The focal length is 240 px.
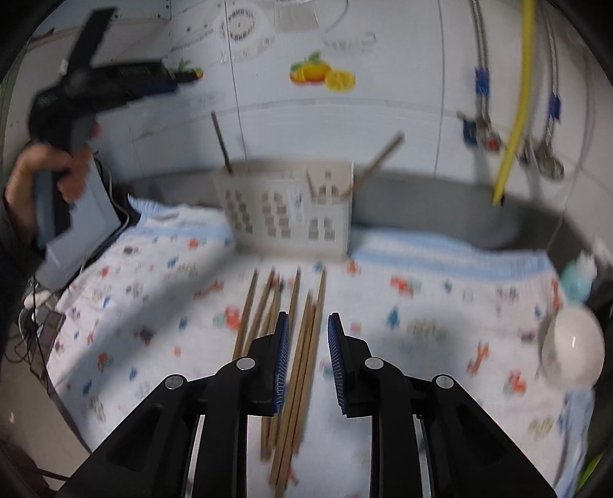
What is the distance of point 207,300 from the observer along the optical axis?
0.319 m

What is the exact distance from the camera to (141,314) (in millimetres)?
302

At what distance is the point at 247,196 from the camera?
0.303 metres

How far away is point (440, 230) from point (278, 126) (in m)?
0.327

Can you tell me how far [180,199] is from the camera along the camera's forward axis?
0.472m

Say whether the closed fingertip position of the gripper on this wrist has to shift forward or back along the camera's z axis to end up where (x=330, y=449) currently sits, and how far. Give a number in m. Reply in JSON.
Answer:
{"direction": "forward", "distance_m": 0.041}

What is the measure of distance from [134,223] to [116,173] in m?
0.179

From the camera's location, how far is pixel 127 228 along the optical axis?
523 mm

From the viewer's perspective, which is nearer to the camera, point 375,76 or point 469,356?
point 469,356

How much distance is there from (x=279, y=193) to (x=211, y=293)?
17.5 cm

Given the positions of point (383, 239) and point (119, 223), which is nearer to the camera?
point (383, 239)

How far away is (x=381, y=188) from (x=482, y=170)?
18.5 cm

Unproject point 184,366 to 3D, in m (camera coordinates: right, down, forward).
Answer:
(-0.150, 0.130, 0.242)

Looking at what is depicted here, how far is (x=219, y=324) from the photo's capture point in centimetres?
28.8

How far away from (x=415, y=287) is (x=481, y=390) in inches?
6.76

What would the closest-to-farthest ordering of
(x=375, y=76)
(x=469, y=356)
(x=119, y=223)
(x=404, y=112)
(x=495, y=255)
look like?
(x=469, y=356)
(x=375, y=76)
(x=404, y=112)
(x=495, y=255)
(x=119, y=223)

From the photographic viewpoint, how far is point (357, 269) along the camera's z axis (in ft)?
1.126

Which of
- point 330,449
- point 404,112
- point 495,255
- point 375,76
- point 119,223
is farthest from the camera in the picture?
point 119,223

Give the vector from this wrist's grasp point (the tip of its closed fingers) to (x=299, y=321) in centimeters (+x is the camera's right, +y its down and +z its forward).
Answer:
(-0.9, 3.8, 15.6)

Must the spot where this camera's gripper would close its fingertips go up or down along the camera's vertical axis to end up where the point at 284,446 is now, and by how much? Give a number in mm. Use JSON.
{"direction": "down", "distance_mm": 140}

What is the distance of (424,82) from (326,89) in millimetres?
148

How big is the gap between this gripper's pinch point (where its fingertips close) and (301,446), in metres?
0.148

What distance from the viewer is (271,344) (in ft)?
0.304

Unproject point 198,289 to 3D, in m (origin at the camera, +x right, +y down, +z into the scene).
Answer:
(-0.165, 0.044, 0.337)

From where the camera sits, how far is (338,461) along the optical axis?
160mm

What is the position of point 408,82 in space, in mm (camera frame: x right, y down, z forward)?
(147, -254, 243)

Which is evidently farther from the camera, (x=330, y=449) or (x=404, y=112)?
(x=404, y=112)
